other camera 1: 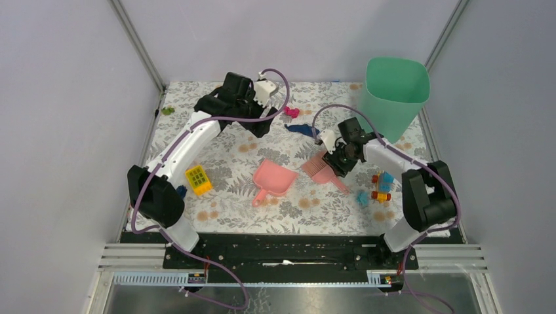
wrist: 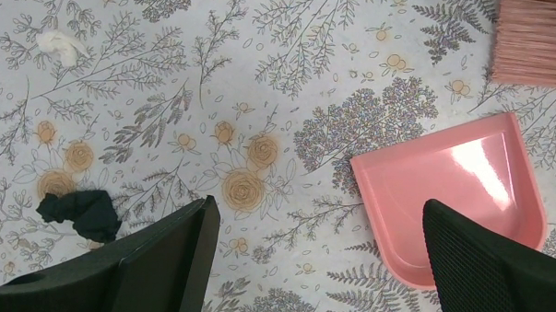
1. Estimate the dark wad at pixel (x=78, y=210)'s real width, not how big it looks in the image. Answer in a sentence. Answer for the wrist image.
I'd say 3.8 centimeters.
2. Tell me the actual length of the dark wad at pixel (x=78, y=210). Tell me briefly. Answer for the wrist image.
7.2 centimeters end to end.
